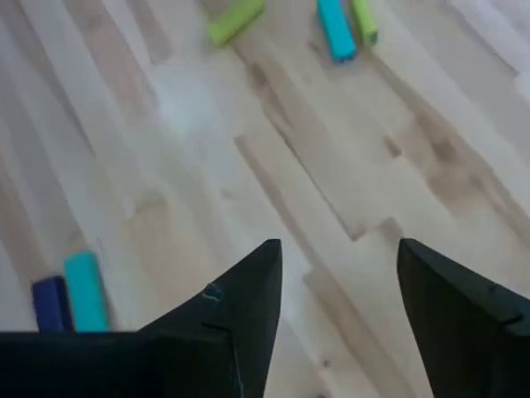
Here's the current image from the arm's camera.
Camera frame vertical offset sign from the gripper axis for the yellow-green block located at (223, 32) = up
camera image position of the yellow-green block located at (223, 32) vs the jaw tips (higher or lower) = higher
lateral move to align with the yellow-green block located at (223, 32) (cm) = left 11.0
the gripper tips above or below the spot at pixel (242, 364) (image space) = above
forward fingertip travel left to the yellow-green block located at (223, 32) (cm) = 33.1
